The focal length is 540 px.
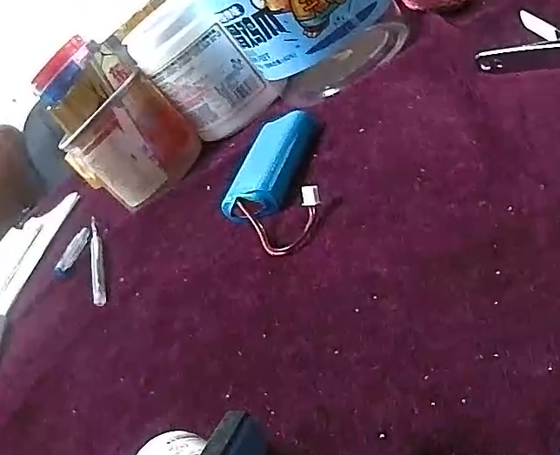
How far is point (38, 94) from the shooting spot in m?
0.37

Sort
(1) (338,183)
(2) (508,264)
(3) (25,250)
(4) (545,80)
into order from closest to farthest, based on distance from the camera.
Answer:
(2) (508,264)
(4) (545,80)
(1) (338,183)
(3) (25,250)

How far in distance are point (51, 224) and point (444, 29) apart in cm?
50.6

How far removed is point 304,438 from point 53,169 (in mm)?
1766

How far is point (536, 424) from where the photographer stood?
0.375ft

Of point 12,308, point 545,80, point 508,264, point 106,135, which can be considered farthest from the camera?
point 12,308

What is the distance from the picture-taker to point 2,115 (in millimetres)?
1922

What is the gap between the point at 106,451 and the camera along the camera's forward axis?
0.759 feet

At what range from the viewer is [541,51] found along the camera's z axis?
21.1cm

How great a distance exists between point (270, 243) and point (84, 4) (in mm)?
1738

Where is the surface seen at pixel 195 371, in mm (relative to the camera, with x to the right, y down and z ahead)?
(-38, 61, 225)

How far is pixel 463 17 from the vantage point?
0.28 metres

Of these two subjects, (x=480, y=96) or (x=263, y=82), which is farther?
(x=263, y=82)

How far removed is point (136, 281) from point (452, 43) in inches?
9.21

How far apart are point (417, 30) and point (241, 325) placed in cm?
20.2

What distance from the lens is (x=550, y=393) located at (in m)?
0.12

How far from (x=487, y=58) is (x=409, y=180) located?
3.07 inches

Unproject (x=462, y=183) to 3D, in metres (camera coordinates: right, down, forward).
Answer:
(0.068, -0.017, 0.193)

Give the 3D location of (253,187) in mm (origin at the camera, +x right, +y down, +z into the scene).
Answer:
(-13, -20, 266)

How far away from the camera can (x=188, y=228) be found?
1.080 ft

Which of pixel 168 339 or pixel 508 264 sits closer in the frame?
pixel 508 264

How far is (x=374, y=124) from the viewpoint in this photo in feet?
0.86

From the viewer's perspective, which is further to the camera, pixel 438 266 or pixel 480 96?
pixel 480 96
